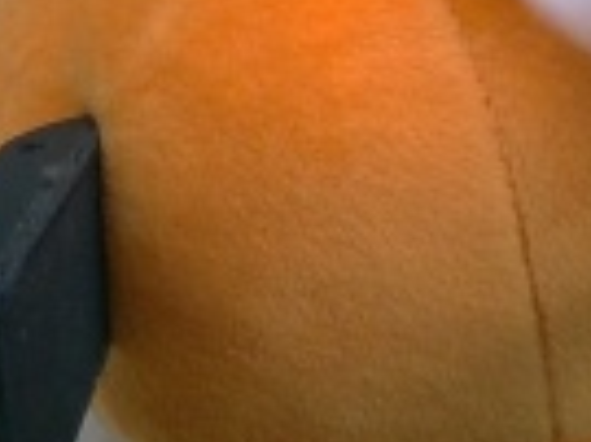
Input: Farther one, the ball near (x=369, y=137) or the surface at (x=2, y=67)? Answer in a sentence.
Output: Of the ball near (x=369, y=137) and the surface at (x=2, y=67), the camera is farther from the surface at (x=2, y=67).
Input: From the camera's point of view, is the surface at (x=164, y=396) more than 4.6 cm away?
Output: Yes.
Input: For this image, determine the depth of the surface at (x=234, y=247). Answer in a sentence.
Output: The distance from the camera to the surface at (x=234, y=247) is 8.3 cm.
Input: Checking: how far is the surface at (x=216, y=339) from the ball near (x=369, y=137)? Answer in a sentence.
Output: Measured point to point, the surface at (x=216, y=339) and the ball near (x=369, y=137) are 2.3 cm apart.
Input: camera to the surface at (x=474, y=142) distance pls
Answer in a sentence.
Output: The distance between the camera and the surface at (x=474, y=142) comes out to 7.8 cm.
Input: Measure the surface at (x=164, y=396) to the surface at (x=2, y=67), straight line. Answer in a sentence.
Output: A straight line from the surface at (x=164, y=396) to the surface at (x=2, y=67) would be 4.0 cm long.
